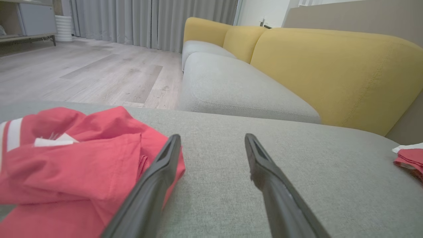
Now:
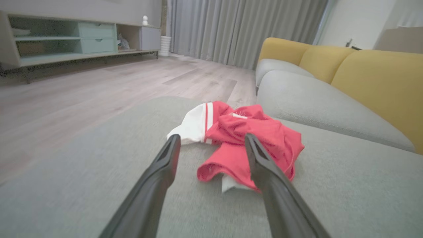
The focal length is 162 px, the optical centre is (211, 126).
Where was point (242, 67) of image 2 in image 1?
[168, 50]
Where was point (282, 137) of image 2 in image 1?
[134, 168]
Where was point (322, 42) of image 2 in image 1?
[241, 22]
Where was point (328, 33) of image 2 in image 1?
[245, 13]
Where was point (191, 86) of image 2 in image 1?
[104, 77]
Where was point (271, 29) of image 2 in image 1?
[192, 8]
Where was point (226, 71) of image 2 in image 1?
[149, 56]
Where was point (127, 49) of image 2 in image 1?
[3, 35]
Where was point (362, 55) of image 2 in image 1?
[272, 33]
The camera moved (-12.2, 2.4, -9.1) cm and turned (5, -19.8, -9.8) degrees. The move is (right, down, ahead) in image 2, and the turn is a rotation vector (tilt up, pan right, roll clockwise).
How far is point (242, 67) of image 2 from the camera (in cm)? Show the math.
Same point in image 1: (168, 50)
Lens distortion: small
Corrected for the turn = (168, 50) rotated by (-5, 19.8, 9.8) degrees = (237, 67)
Shift in x = 237 − 242 = -5 px, too small to triangulate
Estimated depth ≈ 343.8 cm
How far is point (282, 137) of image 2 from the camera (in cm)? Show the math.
Same point in image 1: (134, 168)
Lens distortion: small
Corrected for the turn = (134, 168) rotated by (-5, 19.8, 9.8) degrees = (187, 170)
Shift in x = 187 − 282 = -95 px
Pixels from centre = 187 − 211 = -24 px
Depth = (focal length × move right − pixels from centre × move ahead) / shift = (162 × (-12.2) − (-24) × (-9.1)) / (-95) = (-1976.4 − 218.4) / (-95) = -2194.8 / (-95) = 23.1 cm
